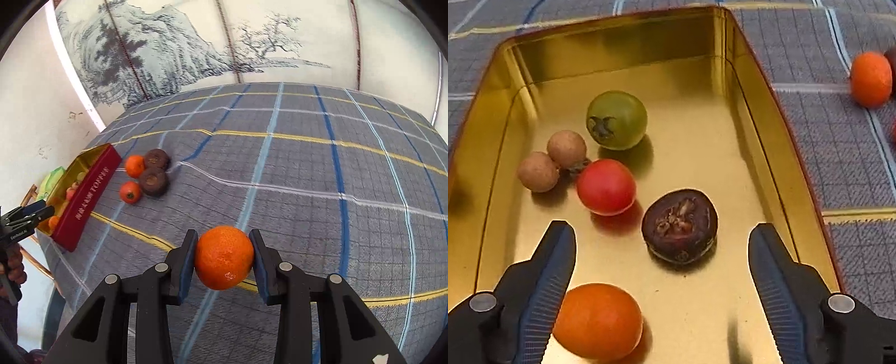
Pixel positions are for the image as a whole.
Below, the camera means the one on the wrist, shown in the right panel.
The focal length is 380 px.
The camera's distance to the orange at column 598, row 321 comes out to 146 millimeters.
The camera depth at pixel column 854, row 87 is 235 millimeters.
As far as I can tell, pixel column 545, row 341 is 85 millimeters from the camera.
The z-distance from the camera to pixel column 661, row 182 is 224 millimeters.
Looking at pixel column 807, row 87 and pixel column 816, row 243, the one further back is pixel column 807, row 87.
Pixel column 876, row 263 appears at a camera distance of 181 millimeters.
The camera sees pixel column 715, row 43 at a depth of 275 millimeters.
